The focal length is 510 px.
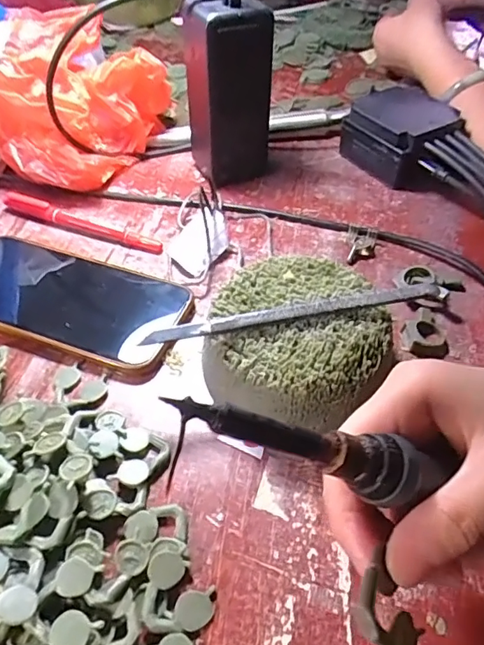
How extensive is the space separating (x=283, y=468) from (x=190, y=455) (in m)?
0.050

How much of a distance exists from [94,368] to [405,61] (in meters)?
0.467

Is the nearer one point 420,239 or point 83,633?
point 83,633

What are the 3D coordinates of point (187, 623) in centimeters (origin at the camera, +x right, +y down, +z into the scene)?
(-2.3, 12.7, 21.1)

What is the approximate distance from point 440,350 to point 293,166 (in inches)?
9.30

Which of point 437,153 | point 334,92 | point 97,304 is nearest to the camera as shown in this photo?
point 97,304

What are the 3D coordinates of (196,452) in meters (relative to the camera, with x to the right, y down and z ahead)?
(-0.024, 0.070, 0.270)

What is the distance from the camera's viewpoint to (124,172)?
0.460 m

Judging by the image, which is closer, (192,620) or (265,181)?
(192,620)

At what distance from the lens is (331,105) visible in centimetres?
55.3

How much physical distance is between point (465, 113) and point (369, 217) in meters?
0.143

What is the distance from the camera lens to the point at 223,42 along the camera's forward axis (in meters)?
0.358

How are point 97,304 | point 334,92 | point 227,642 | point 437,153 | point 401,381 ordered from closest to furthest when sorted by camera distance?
point 401,381 → point 227,642 → point 97,304 → point 437,153 → point 334,92

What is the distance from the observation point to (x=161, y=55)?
2.174 feet

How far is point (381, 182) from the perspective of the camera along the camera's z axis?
0.445 metres

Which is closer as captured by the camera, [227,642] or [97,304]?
[227,642]

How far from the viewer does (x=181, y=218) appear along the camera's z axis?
16.02 inches

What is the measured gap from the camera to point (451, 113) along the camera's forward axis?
0.431 metres

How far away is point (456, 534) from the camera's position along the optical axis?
0.496 ft

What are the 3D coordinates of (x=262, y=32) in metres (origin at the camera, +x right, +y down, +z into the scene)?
(0.015, -0.207, 0.365)

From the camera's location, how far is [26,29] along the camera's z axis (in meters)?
0.418

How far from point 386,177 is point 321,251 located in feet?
0.363
